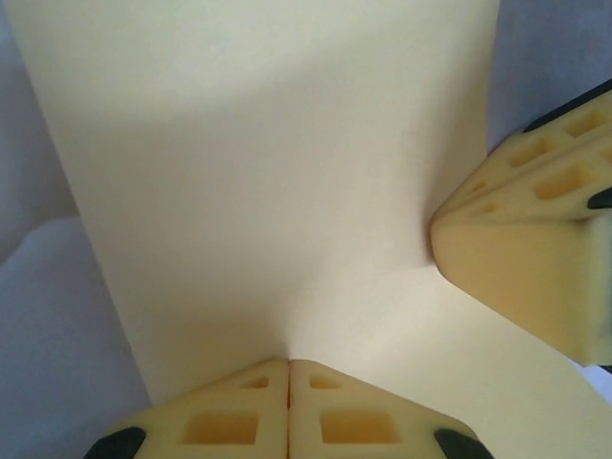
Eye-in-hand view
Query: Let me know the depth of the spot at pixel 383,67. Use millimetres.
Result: It's 97 mm away.
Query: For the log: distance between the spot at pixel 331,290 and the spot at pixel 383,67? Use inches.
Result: approx 1.9 in
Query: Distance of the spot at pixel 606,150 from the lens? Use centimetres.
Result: It's roughly 8.8 cm from the lens.
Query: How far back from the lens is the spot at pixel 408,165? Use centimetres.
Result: Approximately 10.4 cm.
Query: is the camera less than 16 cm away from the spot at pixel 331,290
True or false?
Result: true
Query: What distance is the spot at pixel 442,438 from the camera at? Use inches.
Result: About 2.5 in.
